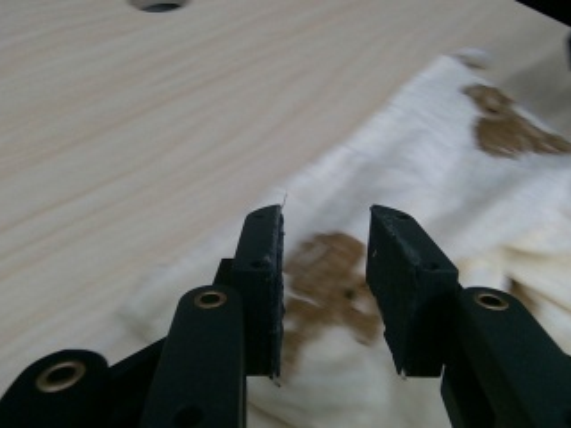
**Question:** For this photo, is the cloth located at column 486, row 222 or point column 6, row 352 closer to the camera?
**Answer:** point column 6, row 352

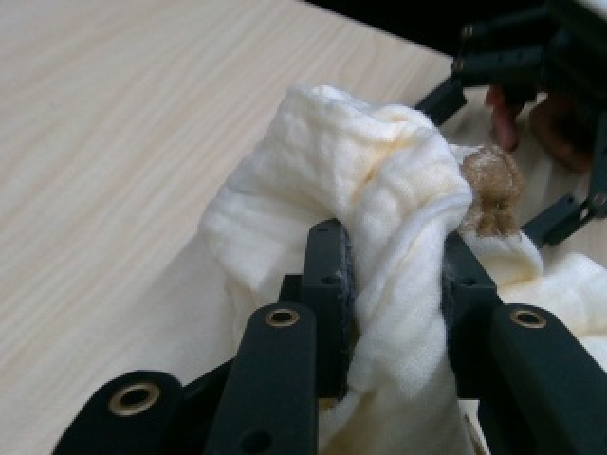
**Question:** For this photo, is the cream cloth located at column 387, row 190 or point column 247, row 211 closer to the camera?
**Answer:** the cream cloth located at column 387, row 190

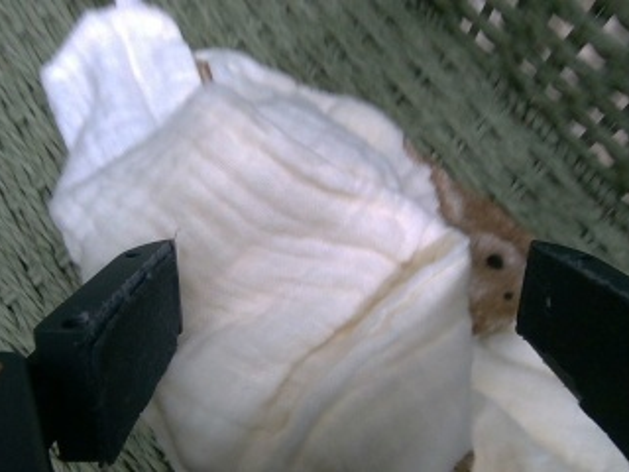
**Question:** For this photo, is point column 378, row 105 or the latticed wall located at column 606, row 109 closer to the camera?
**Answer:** the latticed wall located at column 606, row 109

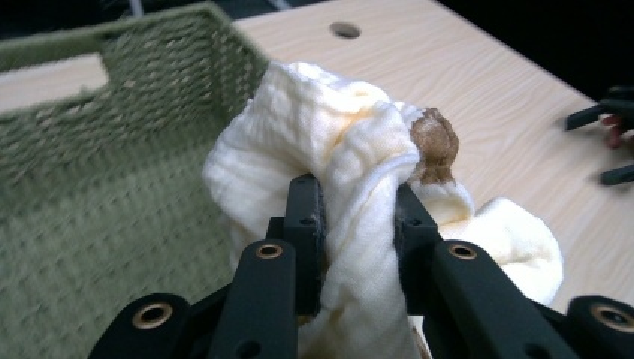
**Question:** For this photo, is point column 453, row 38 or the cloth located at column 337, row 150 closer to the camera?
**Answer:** the cloth located at column 337, row 150

